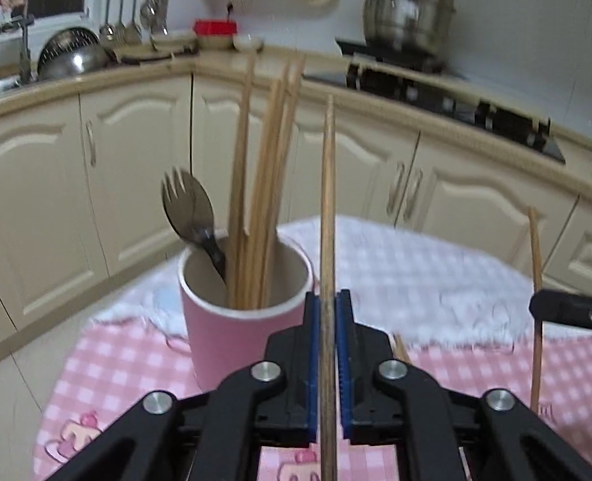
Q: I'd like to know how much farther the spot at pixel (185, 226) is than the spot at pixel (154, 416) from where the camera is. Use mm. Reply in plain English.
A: The spot at pixel (185, 226) is farther by 138 millimeters.
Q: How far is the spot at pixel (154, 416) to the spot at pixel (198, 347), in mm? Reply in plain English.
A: That's roughly 140 millimeters.
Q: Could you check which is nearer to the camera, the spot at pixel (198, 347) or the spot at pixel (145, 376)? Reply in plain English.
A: The spot at pixel (198, 347).
